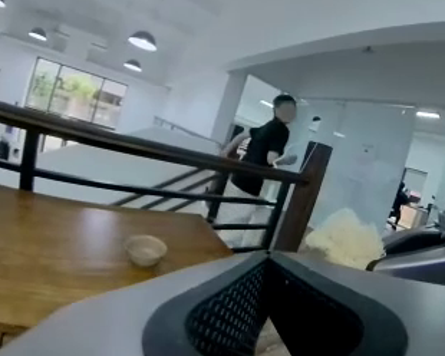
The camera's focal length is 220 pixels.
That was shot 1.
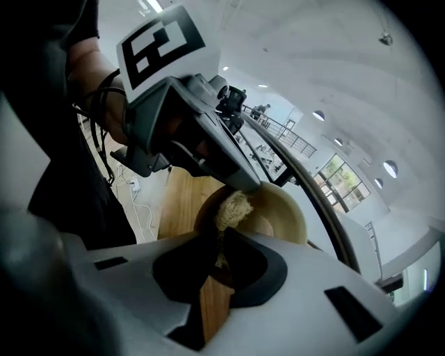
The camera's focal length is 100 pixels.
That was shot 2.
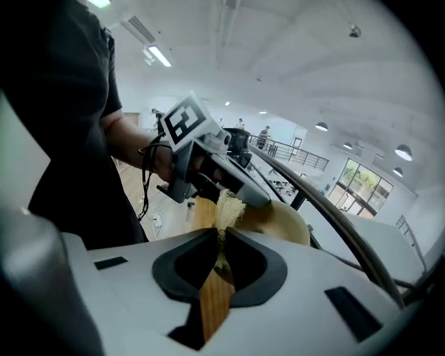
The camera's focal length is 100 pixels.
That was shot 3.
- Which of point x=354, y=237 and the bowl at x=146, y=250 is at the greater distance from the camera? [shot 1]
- the bowl at x=146, y=250
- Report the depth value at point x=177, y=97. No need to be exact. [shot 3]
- around 3.7 m
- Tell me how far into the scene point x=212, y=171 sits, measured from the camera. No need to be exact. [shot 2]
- around 0.1 m
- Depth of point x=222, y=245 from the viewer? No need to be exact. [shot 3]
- around 0.1 m
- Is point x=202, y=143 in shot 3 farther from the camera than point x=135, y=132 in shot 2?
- yes
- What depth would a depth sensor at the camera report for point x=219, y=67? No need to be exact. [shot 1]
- around 3.4 m
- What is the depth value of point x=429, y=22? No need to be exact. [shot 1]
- around 0.7 m
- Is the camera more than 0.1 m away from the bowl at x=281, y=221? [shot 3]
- yes
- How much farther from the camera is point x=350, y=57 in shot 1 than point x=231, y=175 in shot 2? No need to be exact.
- 2.3 m
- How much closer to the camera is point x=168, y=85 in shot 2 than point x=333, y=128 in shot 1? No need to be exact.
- 3.5 m
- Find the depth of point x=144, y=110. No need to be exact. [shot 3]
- around 3.5 m
